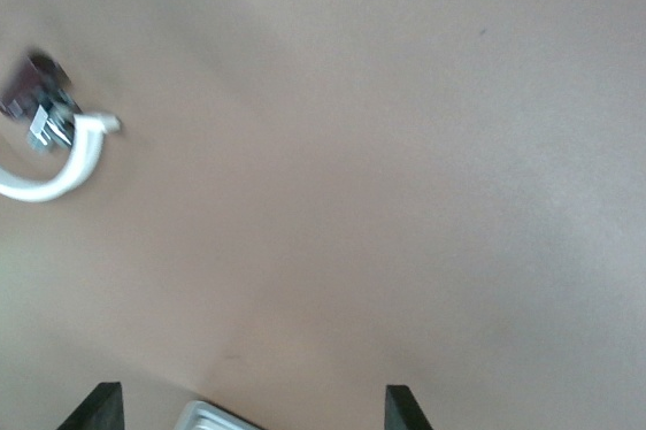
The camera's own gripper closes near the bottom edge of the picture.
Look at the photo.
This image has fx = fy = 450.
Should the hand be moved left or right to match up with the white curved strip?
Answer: left
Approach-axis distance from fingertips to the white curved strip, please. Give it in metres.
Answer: approx. 0.230 m
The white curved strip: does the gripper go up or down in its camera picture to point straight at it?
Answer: up
